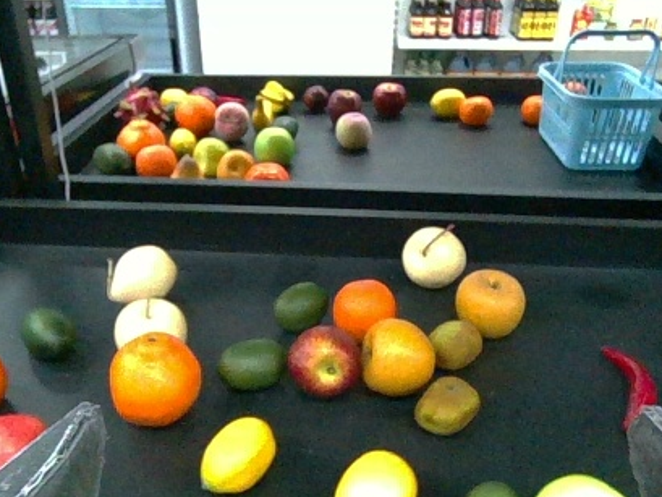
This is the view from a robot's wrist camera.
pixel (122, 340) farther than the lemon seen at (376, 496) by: 19 centimetres
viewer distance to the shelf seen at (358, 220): 98 centimetres
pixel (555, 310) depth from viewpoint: 86 centimetres
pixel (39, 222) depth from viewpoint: 99 centimetres
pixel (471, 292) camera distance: 81 centimetres
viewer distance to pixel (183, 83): 186 centimetres
